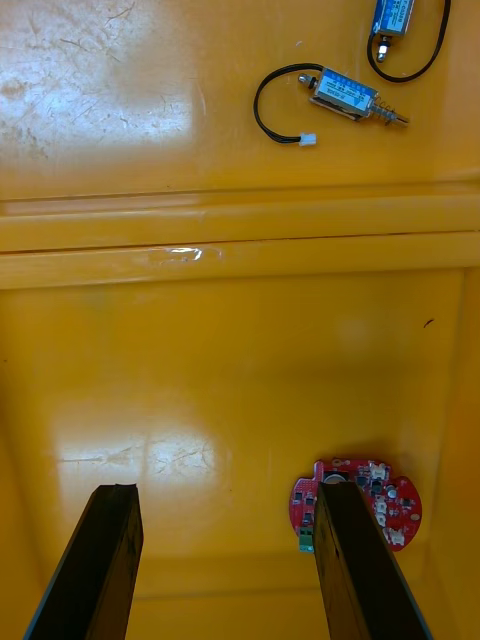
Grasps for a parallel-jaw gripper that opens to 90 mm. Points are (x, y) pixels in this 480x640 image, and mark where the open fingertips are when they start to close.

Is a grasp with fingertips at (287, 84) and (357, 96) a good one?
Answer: No

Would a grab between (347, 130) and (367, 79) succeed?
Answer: Yes

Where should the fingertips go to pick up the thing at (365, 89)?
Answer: [[338, 137], [368, 68]]

